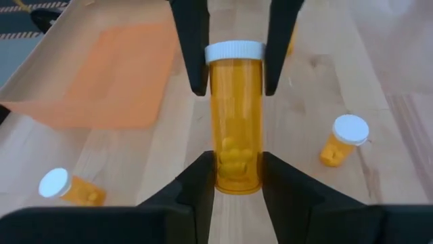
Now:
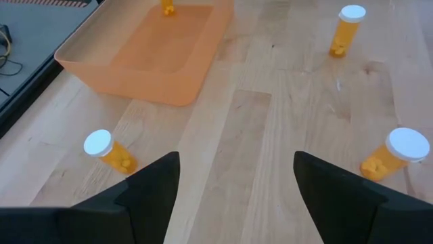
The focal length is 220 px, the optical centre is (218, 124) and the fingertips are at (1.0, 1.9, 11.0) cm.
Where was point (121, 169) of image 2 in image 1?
[87, 204]
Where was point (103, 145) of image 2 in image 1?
[61, 184]
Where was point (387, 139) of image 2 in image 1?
[333, 128]
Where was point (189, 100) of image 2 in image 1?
[150, 120]
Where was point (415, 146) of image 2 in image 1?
[356, 130]
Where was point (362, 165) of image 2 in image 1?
[322, 154]
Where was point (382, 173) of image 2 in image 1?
[339, 159]
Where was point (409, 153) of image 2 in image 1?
[353, 137]
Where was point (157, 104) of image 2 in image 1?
[118, 129]
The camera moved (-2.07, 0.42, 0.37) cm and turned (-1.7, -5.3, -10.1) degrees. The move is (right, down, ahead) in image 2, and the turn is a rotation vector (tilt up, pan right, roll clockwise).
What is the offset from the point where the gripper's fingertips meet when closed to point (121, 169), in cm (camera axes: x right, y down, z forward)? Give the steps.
In image 1: (87, 204)
Lens distortion: small
Corrected for the turn = (87, 204) rotated by (1.7, 5.3, 10.1) degrees = (104, 172)
Parallax in x = 104 - 121 = -17 px
Pixels from centre = 104 - 218 = -114 px
Depth = (focal length * move right - pixels from centre * move ahead) / parallax = (220 * (-2.07) - (-114) * 0.37) / (-17) = (-455.4 - (-42.18)) / (-17) = -413.22 / (-17) = 24.3 cm
Right of the camera = (x - centre x) * depth / focal length = (121 - 218) * 24.3 / 220 = -10.7 cm
Down from the camera = (y - centre y) * depth / focal length = (169 - 124) * 24.3 / 220 = 5.0 cm
Offset = (right, down, depth) - fingertips = (-10.7, 5.0, 24.3) - (1.0, 1.9, 11.0) = (-11.7, 3.1, 13.3) cm
Is that point where the fingertips would close? no
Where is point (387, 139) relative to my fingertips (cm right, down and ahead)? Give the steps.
In image 1: (333, 128)
Lens distortion: small
Corrected for the turn = (333, 128) rotated by (1.7, 5.3, 10.1) degrees = (358, 145)
Parallax in x = 358 - 387 = -29 px
Pixels from centre = 358 - 218 = 140 px
Depth = (focal length * move right - pixels from centre * move ahead) / parallax = (220 * (-2.07) - 140 * 0.37) / (-29) = (-455.4 - 51.8) / (-29) = -507.2 / (-29) = 17.5 cm
Right of the camera: about 13.6 cm
Down from the camera: about 1.2 cm
Offset = (right, down, depth) - fingertips = (13.6, 1.2, 17.5) - (1.0, 1.9, 11.0) = (12.6, -0.7, 6.5) cm
Is that point where the fingertips would close? no
